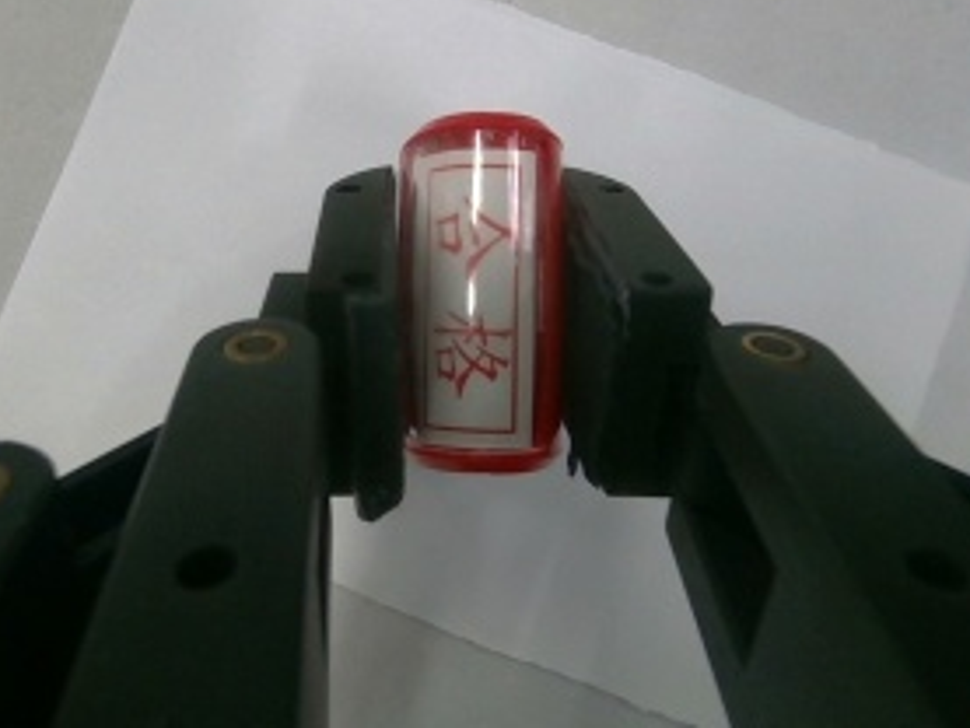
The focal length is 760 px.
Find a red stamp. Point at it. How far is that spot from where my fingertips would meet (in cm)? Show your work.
Where the fingertips would meet: pixel (454, 275), depth ≈ 10.8 cm
Red stamp: pixel (477, 306), depth ≈ 10.1 cm
Ahead = object depth - fingertip depth = 10.1 - 10.8 = -0.7 cm
Right of the fingertips ≈ 0.3 cm
Down from the fingertips ≈ 0.4 cm
Straight-line distance = √(ahead² + right² + down²) = √((-0.7)² + 0.3² + 0.4²) = 0.9 cm
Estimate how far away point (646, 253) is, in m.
0.09
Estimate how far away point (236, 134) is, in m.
0.13
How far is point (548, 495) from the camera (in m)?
0.13
